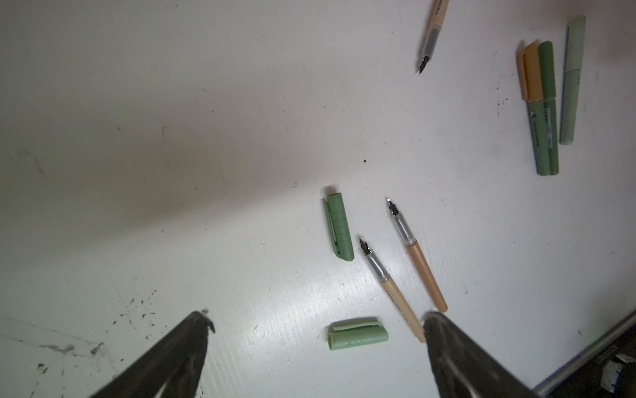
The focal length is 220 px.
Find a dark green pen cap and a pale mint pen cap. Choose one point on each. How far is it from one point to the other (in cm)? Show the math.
Dark green pen cap: at (340, 226), depth ≈ 19.5 cm
Pale mint pen cap: at (358, 334), depth ≈ 20.4 cm
Difference across the image ≈ 9.5 cm
Depth difference = 20.4 − 19.5 = 0.9 cm
Total distance = √(difference across the image² + depth difference²) = √(9.5² + 0.9²) = 9.5 cm
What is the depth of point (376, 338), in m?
0.207
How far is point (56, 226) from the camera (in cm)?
15.5
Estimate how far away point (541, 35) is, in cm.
25.8
